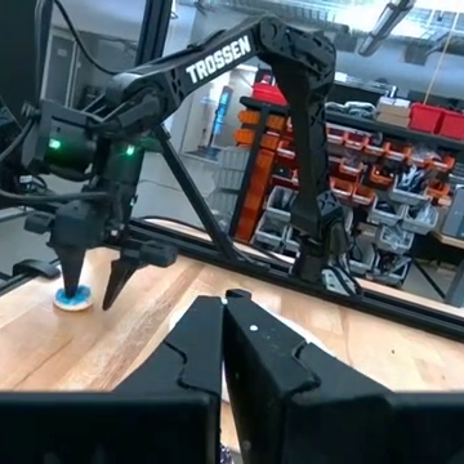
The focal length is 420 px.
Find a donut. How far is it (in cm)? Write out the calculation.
Pixel: (72, 299)
Edge pixels: (54, 300), (91, 296)
Apparent size = √((91 - 54)² + (300 - 296)²) = 37 px
True size ≈ 4.4 cm
Depth = focal length × true size / apparent size = 420 × 4.4 / 37 = 49.9 cm
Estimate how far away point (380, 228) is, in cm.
209.7
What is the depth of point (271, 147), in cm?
240.3
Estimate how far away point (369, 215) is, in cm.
207.9
